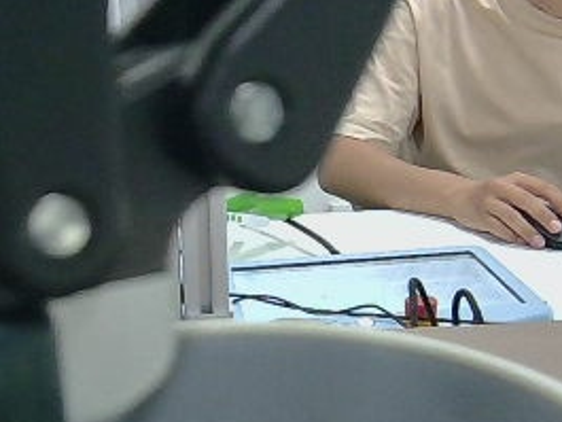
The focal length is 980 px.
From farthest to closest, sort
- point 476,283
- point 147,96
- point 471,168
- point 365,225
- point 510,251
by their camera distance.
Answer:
point 471,168, point 365,225, point 510,251, point 476,283, point 147,96

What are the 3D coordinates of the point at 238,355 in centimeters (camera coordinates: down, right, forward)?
(2.1, -0.6, 14.1)

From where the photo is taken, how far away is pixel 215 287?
0.64m

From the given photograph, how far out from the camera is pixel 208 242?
0.63 m

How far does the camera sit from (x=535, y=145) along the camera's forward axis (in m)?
1.48

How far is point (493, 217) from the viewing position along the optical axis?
4.081ft

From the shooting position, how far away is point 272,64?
0.298 feet

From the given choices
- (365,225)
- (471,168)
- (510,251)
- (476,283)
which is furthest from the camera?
(471,168)

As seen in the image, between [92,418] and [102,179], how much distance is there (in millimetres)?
23

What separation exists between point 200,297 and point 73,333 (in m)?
0.56

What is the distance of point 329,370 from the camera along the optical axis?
141 millimetres

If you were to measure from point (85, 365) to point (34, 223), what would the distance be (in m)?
0.01

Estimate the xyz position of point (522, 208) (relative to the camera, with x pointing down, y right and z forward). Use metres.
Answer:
(-0.001, 0.287, 1.217)

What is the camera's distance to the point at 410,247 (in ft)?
3.95

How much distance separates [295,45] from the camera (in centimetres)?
9.2

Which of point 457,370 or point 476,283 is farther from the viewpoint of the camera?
point 476,283

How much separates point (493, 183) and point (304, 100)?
1189 mm

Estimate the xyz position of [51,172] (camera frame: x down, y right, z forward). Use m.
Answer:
(-0.003, -0.019, 0.079)

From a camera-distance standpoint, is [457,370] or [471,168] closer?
[457,370]

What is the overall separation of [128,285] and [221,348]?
0.06 m

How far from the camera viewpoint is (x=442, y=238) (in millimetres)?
1245

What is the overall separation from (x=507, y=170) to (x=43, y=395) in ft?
4.80
